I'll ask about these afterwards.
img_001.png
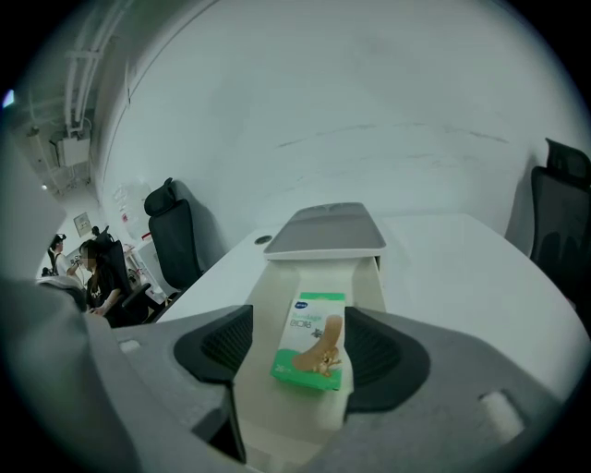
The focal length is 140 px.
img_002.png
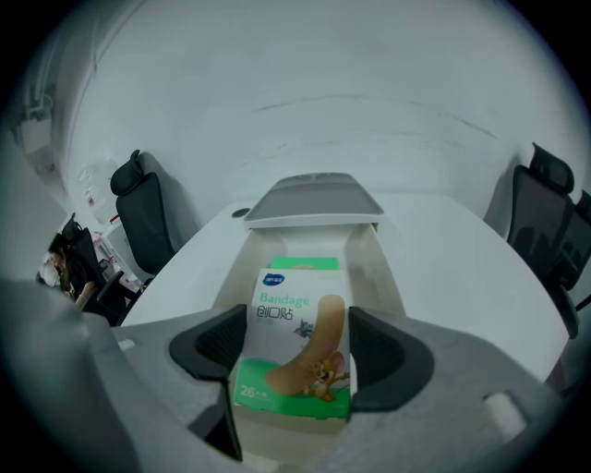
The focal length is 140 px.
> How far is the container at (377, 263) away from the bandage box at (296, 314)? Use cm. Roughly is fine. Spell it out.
Eleven centimetres.
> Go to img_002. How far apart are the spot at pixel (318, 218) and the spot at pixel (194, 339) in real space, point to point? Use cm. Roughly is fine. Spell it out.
Seventeen centimetres.
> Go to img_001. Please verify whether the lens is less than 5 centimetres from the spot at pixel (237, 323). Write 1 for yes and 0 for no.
0
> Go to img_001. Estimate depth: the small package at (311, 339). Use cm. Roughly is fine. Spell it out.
Fourteen centimetres.
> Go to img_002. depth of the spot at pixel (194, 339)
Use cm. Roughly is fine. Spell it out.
Four centimetres.
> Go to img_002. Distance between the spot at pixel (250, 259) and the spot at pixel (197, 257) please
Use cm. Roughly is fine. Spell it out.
Twenty centimetres.
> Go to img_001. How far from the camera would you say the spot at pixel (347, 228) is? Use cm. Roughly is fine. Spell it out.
Twenty-six centimetres.
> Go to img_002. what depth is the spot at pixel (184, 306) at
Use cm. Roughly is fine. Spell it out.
Nineteen centimetres.
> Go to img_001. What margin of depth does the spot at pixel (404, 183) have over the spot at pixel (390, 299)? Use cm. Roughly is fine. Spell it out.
Twenty centimetres.
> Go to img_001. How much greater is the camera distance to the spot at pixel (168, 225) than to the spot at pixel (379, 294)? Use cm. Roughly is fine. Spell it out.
Fifty-three centimetres.
